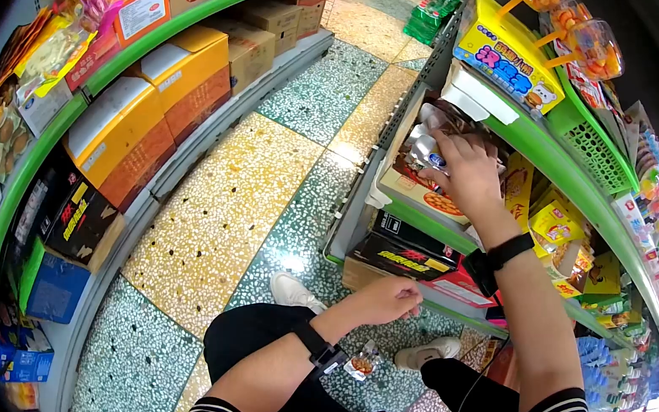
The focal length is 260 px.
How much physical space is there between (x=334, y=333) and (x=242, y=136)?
0.86m

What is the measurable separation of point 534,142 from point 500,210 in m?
0.10

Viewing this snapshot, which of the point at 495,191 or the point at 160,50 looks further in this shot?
the point at 160,50

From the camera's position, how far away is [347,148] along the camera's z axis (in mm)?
1040

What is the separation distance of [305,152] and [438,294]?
2.293 ft

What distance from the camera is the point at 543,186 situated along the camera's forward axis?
0.35 m

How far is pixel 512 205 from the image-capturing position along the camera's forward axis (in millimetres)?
420

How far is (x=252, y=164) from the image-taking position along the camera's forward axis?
93.0 cm

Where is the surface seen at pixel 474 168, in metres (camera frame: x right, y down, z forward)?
(0.191, -0.050, 0.302)

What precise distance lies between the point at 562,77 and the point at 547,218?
0.859ft

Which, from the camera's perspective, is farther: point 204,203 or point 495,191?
point 204,203

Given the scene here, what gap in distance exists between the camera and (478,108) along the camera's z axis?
0.23m

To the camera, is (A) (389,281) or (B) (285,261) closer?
(A) (389,281)

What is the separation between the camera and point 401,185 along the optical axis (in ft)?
1.41

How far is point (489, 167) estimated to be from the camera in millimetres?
310

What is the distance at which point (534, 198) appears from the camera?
36.4cm

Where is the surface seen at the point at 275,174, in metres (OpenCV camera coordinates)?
(-0.200, -0.116, 0.934)

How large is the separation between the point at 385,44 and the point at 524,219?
1475 millimetres

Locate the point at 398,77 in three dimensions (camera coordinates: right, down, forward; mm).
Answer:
(372, -716, 1286)

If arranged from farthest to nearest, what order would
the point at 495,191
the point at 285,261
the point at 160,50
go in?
1. the point at 285,261
2. the point at 160,50
3. the point at 495,191

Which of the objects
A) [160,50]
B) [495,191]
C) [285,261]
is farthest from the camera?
[285,261]

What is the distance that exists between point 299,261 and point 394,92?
951 mm

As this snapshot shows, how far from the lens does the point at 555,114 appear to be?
0.18m
